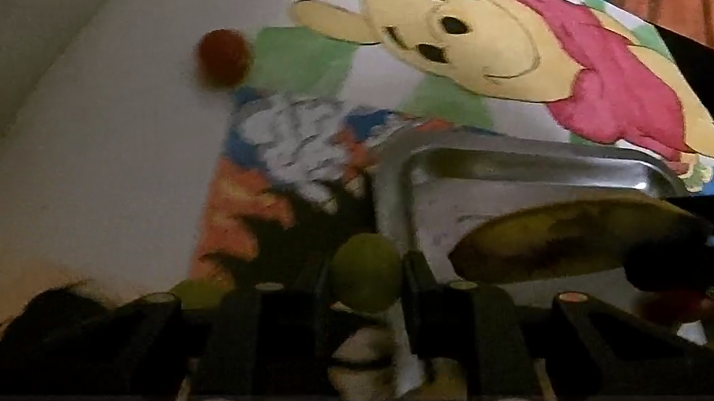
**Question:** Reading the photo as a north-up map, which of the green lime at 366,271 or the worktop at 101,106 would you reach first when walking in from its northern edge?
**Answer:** The worktop

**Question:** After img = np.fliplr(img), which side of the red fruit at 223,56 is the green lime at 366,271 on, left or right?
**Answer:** Left

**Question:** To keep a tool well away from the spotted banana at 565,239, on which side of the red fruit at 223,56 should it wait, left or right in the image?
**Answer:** Left

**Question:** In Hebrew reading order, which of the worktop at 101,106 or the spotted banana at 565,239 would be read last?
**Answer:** The worktop

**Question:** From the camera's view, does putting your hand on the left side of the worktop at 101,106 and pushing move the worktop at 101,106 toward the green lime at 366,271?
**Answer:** Yes

